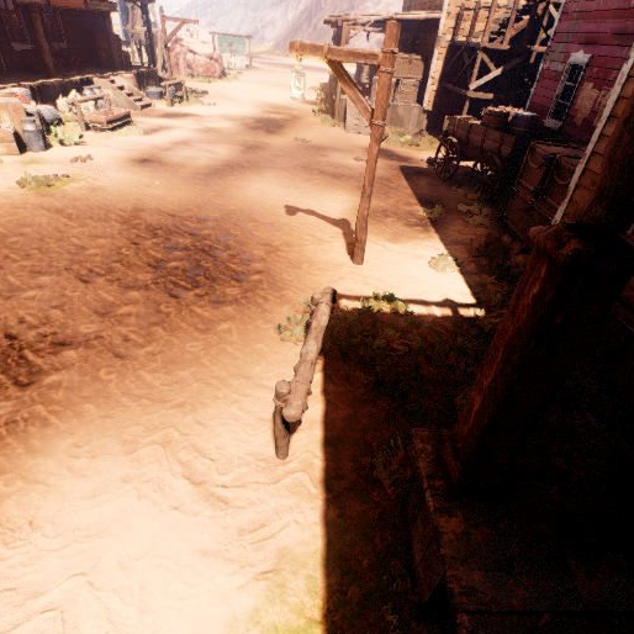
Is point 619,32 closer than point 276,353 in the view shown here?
No

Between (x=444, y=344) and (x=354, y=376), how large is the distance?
1.52m

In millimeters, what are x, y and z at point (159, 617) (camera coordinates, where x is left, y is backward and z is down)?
(1075, -2602, 2065)

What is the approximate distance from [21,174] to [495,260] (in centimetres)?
1061

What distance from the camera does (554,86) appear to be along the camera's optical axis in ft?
37.7

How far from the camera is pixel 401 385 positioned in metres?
4.43

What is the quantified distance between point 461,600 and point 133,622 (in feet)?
7.09

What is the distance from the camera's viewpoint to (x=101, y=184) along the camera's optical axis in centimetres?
952

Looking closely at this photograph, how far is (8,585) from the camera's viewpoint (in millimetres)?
2727

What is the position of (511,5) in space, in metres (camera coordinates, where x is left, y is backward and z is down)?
(-7.61, -16.06, -12.07)

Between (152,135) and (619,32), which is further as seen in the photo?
(152,135)

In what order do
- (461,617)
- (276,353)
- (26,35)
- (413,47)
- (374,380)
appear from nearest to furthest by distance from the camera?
1. (461,617)
2. (374,380)
3. (276,353)
4. (26,35)
5. (413,47)

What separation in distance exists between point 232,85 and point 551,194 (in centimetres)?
2368

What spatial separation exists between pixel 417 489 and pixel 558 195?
6.96 meters

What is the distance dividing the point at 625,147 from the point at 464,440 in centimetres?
167

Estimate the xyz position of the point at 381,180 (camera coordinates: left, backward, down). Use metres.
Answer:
(-1.89, -11.63, -3.88)

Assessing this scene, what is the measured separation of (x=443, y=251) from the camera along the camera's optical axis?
26.0 ft

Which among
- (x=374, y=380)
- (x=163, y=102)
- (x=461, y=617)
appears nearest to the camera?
(x=461, y=617)

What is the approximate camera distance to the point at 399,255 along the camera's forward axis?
7.61m

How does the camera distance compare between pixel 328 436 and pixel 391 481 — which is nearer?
pixel 391 481

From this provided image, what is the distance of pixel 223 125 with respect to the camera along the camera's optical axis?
16010 mm

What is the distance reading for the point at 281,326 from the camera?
5389mm

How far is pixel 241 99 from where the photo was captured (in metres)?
21.7
